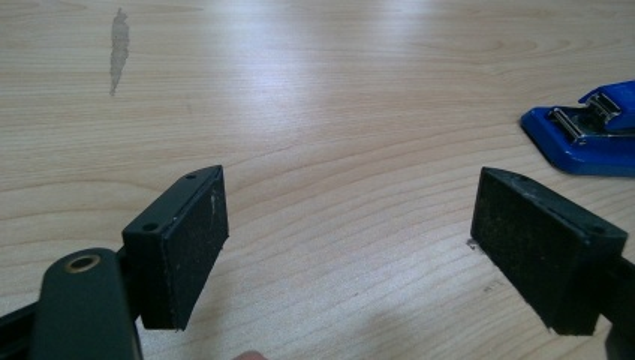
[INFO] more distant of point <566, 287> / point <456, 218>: point <456, 218>
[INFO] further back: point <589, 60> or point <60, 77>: point <589, 60>
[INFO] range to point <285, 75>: 19.7 cm
